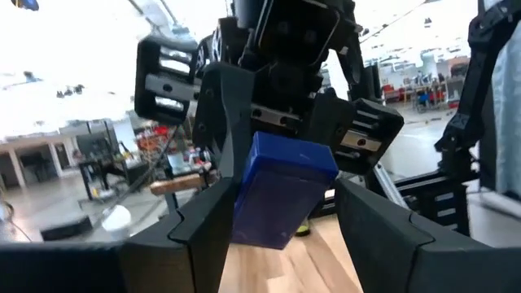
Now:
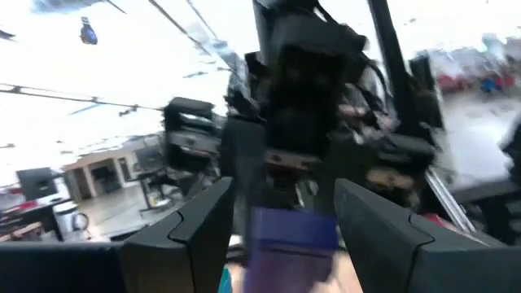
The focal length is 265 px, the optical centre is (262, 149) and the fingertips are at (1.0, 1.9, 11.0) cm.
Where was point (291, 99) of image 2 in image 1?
[279, 53]
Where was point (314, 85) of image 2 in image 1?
[303, 40]
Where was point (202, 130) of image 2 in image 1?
[179, 78]
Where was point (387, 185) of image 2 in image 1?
[357, 148]
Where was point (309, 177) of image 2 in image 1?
[287, 134]
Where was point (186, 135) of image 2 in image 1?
[163, 79]
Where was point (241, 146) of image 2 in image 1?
[226, 88]
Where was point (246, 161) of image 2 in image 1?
[232, 102]
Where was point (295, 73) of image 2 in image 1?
[284, 26]
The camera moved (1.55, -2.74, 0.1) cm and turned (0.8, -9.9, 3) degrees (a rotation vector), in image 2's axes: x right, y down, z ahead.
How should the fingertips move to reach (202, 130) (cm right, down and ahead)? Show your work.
In image 1: (179, 78)
Lens distortion: small
Without the rotation = (179, 78) rotated by (-0.8, 9.9, -3) degrees = (224, 88)
Parallax in y = 88 - 130 = -42 px
Pixels from centre = 88 - 149 = -61 px
Depth = (focal length * move down - pixels from centre * move ahead) / parallax = (265 * (-2.74) - (-61) * 0.1) / (-42) = (-726.1 - (-6.1)) / (-42) = -720 / (-42) = 17.1 cm
Right of the camera = (x - centre x) * depth / focal length = (202 - 262) * 17.1 / 265 = -3.9 cm
Down from the camera = (y - centre y) * depth / focal length = (130 - 149) * 17.1 / 265 = -1.2 cm
Offset = (right, down, depth) - fingertips = (-3.9, -1.2, 17.1) - (1.0, 1.9, 11.0) = (-4.9, -3.1, 6.1) cm
Would closing now pinch that exact spot? no
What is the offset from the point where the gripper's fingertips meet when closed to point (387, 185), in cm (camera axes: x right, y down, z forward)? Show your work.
In image 1: (357, 148)
Lens distortion: small
Without the rotation = (357, 148) rotated by (-0.8, 9.9, -3) degrees = (413, 145)
Parallax in y = 145 - 185 = -40 px
Pixels from centre = 145 - 149 = -4 px
Depth = (focal length * move down - pixels from centre * move ahead) / parallax = (265 * (-2.74) - (-4) * 0.1) / (-40) = (-726.1 - (-0.4)) / (-40) = -725.7 / (-40) = 18.1 cm
Right of the camera = (x - centre x) * depth / focal length = (387 - 262) * 18.1 / 265 = 8.5 cm
Down from the camera = (y - centre y) * depth / focal length = (185 - 149) * 18.1 / 265 = 2.5 cm
Offset = (right, down, depth) - fingertips = (8.5, 2.5, 18.1) - (1.0, 1.9, 11.0) = (7.5, 0.6, 7.1) cm
Would closing now pinch that exact spot? no
